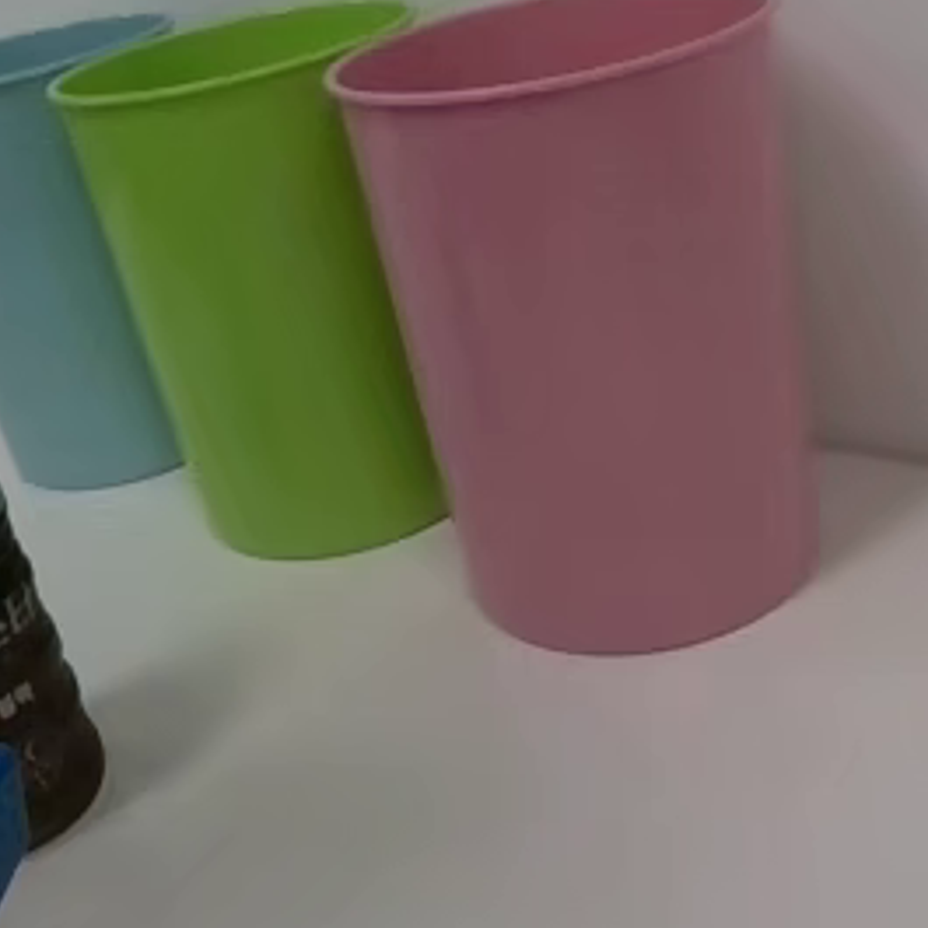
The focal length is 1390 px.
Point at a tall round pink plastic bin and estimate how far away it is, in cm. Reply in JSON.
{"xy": [590, 267], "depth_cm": 45.1}
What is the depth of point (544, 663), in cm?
52.6
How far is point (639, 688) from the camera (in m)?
0.502
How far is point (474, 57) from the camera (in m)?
0.563
